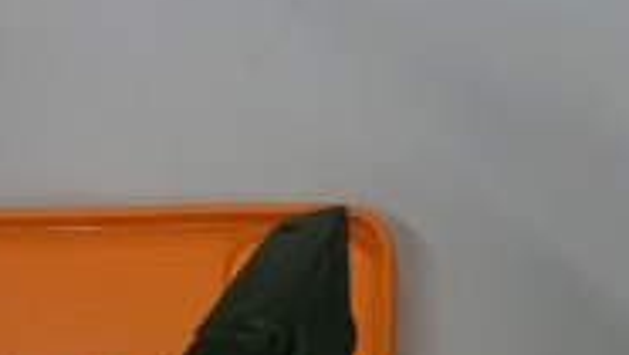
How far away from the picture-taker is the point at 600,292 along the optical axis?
185 mm

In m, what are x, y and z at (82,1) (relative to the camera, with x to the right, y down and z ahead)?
(-0.067, -0.052, 0.240)

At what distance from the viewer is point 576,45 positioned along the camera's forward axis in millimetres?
210

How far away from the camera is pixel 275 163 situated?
21.3 cm

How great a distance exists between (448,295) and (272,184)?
0.190ft

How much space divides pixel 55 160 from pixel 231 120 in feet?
0.162

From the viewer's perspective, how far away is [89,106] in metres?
0.228

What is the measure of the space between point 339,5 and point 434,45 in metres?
0.032

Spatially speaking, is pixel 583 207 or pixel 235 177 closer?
pixel 583 207

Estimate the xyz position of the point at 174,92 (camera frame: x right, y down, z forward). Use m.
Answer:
(-0.039, -0.024, 0.225)

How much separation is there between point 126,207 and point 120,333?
3.3 cm

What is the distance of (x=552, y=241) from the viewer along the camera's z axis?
192mm

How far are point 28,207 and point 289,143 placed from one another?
72mm

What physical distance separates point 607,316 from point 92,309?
135mm

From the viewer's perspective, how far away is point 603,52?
20.8 cm

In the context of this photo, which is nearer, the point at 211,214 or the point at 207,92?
the point at 211,214

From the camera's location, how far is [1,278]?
213 mm

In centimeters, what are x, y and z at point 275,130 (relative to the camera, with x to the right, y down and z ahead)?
(-1.0, -1.3, 21.6)

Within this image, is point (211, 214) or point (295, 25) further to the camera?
point (295, 25)

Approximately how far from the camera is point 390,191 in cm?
20.5

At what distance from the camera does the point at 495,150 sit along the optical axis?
203mm
